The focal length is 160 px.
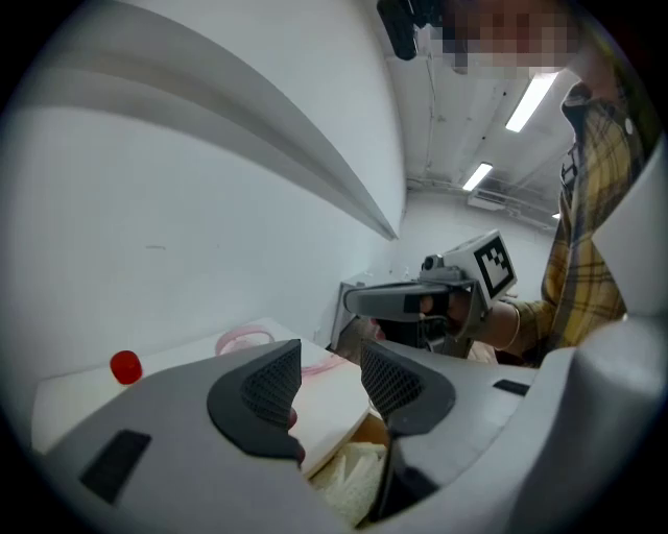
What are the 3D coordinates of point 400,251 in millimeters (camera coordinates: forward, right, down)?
(4177, 1853, -364)

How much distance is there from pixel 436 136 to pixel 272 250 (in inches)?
122.19

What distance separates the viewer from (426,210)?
12.573 feet

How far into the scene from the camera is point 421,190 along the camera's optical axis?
3.757 meters

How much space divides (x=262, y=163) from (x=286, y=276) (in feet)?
1.584

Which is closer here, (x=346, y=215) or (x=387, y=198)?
(x=346, y=215)

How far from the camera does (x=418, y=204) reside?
3.906m

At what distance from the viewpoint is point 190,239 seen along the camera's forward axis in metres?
0.329

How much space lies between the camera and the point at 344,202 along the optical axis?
3.489 feet

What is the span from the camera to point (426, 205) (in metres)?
3.822

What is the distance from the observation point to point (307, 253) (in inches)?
32.45

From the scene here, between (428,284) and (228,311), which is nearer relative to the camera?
(428,284)

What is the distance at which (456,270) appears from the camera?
140mm

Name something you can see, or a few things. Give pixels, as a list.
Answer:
- tissues [350, 472]

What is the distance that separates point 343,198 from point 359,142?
39.1 centimetres

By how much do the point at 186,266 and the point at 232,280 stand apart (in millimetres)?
158

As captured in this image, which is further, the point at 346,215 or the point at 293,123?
the point at 346,215

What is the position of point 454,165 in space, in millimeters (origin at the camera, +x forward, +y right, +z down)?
(2443, 2484, -2052)
